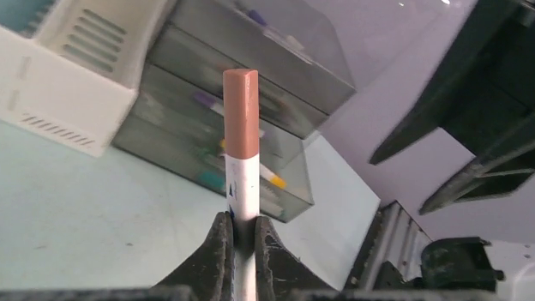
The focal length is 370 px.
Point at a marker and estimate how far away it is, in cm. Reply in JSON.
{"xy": [239, 79], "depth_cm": 12.1}
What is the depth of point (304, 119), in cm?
49.6
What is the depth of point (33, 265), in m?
0.27
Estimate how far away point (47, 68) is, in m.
0.29
